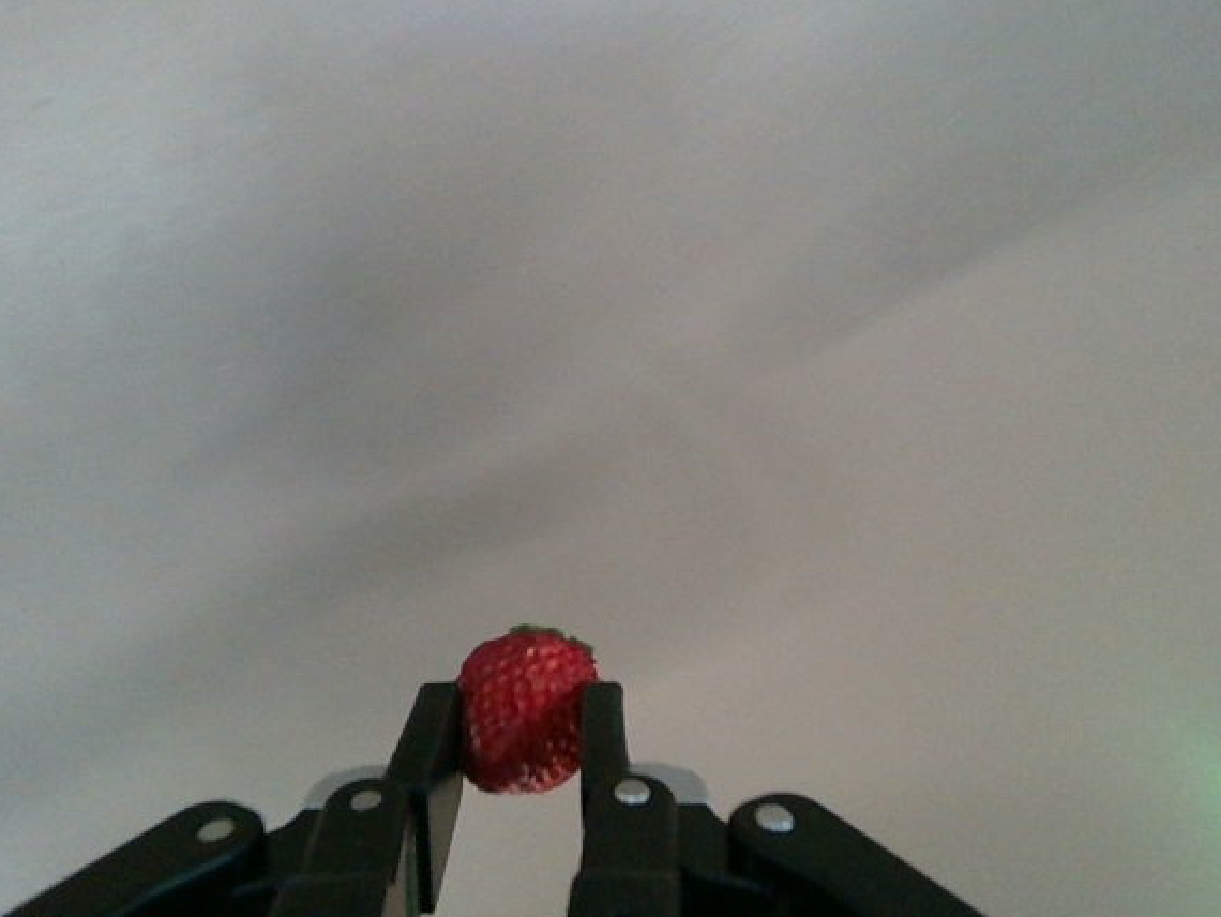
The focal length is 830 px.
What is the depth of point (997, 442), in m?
0.291
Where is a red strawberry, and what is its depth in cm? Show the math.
Location: (523, 675)
Opposite edges: (526, 626), (526, 791)
Size in pixels = 791 - 626 = 165 px
True size: about 3.0 cm
Distance = focal length * true size / size in pixels = 830 * 3.0 / 165 = 15.1 cm
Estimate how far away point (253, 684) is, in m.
0.351
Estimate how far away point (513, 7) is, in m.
0.222
